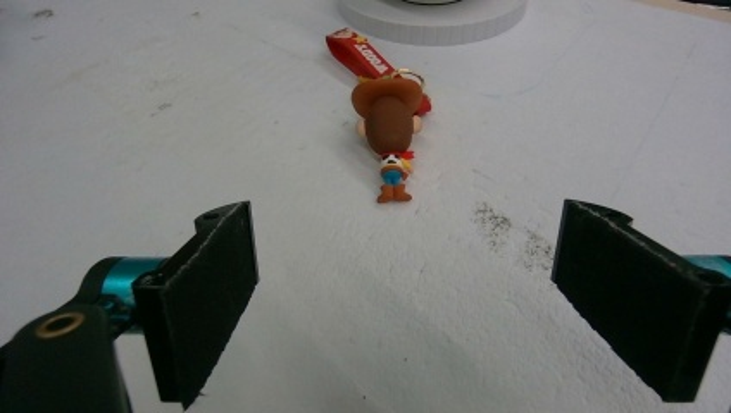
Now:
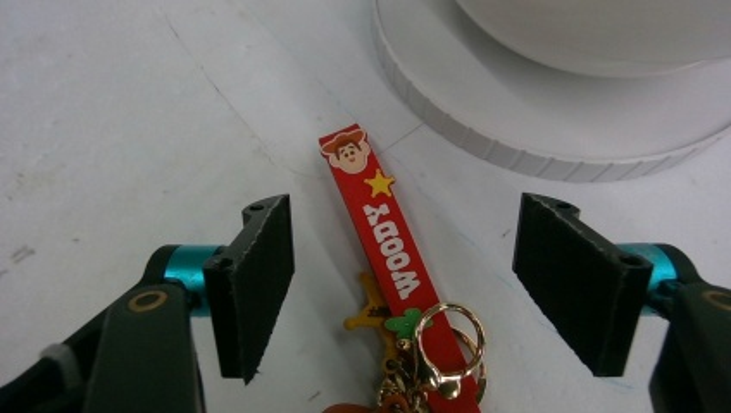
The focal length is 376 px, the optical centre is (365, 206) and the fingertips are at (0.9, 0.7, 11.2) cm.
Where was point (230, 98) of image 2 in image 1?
[270, 42]
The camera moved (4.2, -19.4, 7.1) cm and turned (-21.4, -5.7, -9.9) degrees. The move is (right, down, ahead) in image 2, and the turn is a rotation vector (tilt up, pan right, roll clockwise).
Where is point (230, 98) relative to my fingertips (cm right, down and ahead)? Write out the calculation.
In image 1: (270, 42)
Lens distortion: small
Corrected for the turn = (270, 42) rotated by (21.4, 5.7, 9.9) degrees = (339, -180)
Disparity in y = -180 − 98 = -278 px
Pixels from centre = -180 − 206 = -386 px
Depth = (focal length × move down − pixels from centre × move ahead) ÷ disparity = (376 × (-19.4) − (-386) × 7.1) ÷ (-278) = (-7294.4 − (-2740.6)) ÷ (-278) = -4553.8 ÷ (-278) = 16.4 cm
Right of the camera = (x − centre x) × depth ÷ focal length = (230 − 365) × 16.4 ÷ 376 = -5.9 cm
Down from the camera = (y − centre y) × depth ÷ focal length = (98 − 206) × 16.4 ÷ 376 = -4.7 cm
From the fingertips = (right, down, depth) − fingertips = (-5.9, -4.7, 16.4) − (0.9, 0.7, 11.2) = (-6.8, -5.4, 5.2) cm
Between the fingers? no
